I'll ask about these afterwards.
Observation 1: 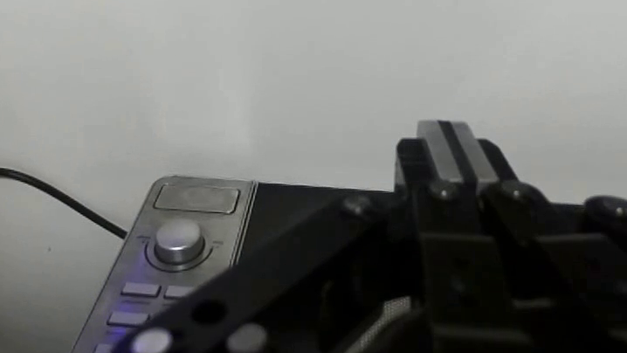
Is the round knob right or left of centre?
left
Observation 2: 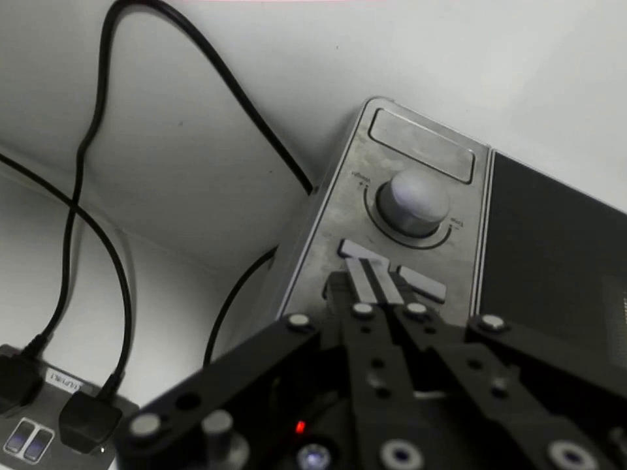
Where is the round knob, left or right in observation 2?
right
